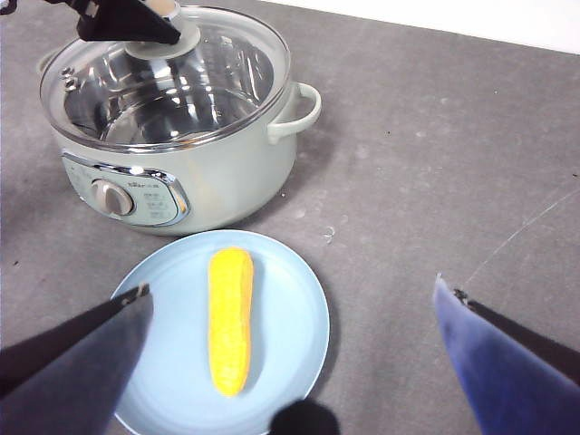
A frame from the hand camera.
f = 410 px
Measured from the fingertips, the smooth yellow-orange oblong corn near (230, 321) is 22.1 centimetres away.
